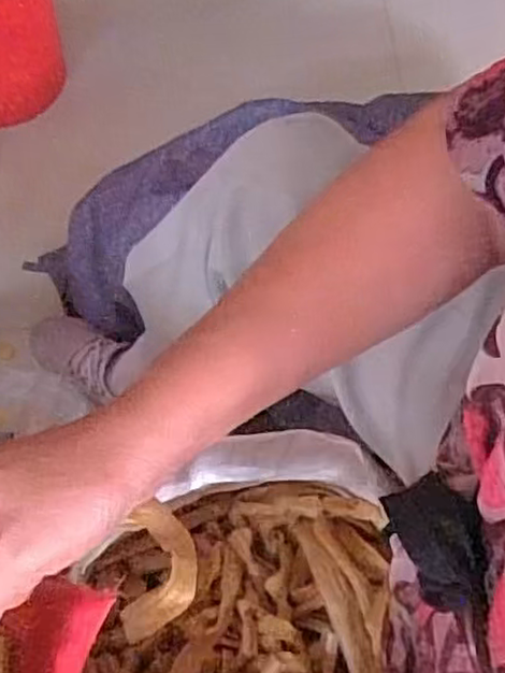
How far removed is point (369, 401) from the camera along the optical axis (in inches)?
18.81

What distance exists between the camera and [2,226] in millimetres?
1159

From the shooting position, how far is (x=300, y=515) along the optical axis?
2.049ft

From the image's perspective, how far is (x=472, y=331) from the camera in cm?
45.8

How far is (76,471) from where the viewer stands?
29.0cm

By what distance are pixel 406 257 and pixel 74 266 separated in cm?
56.6

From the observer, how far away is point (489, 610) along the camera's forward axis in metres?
0.280

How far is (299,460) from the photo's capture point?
21.63 inches

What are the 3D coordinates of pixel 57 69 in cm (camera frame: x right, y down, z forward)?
(-27.1, -37.2, 99.5)

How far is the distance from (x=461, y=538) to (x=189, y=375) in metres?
0.131

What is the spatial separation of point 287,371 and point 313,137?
0.211 metres

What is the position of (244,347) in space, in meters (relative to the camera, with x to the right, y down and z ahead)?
(-0.004, 0.005, 0.315)

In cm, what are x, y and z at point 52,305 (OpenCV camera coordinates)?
(-26.5, -4.0, 94.8)

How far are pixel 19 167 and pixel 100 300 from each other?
440 millimetres

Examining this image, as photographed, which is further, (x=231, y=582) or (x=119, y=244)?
(x=119, y=244)

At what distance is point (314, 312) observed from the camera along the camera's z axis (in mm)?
328

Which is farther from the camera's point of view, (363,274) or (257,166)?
(257,166)

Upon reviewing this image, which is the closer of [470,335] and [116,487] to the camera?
[116,487]

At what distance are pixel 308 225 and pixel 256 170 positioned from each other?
147mm

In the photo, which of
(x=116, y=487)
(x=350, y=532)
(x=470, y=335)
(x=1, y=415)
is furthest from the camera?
(x=1, y=415)

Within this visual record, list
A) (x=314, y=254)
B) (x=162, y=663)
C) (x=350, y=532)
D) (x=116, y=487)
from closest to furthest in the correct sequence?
(x=116, y=487) → (x=314, y=254) → (x=162, y=663) → (x=350, y=532)

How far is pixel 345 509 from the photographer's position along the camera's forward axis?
621mm

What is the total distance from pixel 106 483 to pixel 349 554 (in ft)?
1.263
